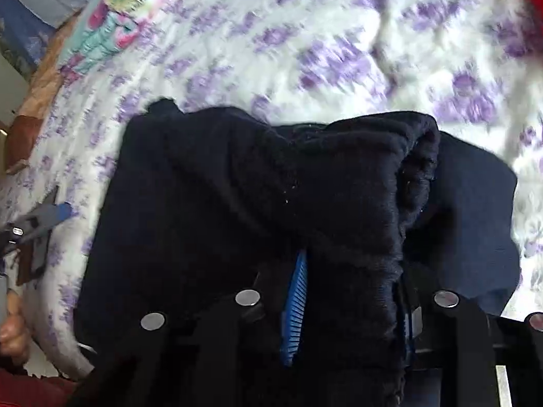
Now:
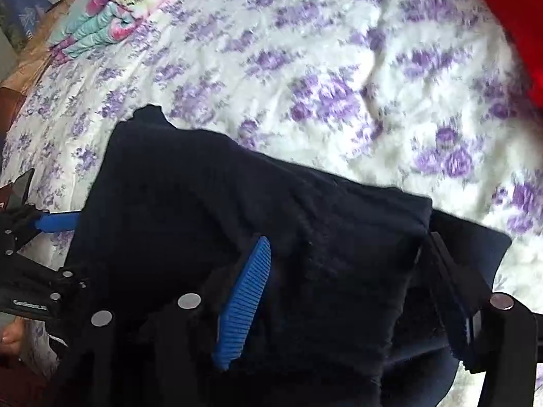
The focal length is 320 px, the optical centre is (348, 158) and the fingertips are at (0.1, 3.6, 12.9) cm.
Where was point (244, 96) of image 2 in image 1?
[253, 75]
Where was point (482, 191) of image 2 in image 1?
[509, 133]
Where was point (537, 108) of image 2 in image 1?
out of view
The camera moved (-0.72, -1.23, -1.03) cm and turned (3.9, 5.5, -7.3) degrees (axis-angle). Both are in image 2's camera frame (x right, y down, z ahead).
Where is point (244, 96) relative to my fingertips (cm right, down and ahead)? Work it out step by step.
Match in image 1: (253, 75)
Lens distortion: too large to triangulate
Depth by eye ≈ 28.5 cm
Right of the camera ≈ -9.7 cm
Down from the camera ≈ -5.9 cm
From the fingertips = (right, down, depth) − fingertips = (-9.7, -5.9, 28.5) − (0.1, 3.6, 12.9) = (-9.8, -9.5, 15.6) cm
Between the fingers? no
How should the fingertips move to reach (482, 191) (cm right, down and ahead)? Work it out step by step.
Match in image 1: (509, 133)
Lens distortion: too large to triangulate
Depth by eye ≈ 18.9 cm
Right of the camera ≈ 8.5 cm
Down from the camera ≈ 2.0 cm
From the fingertips = (right, down, depth) − fingertips = (8.5, 2.0, 18.9) − (0.1, 3.6, 12.9) = (8.4, -1.6, 6.0) cm
Between the fingers? no
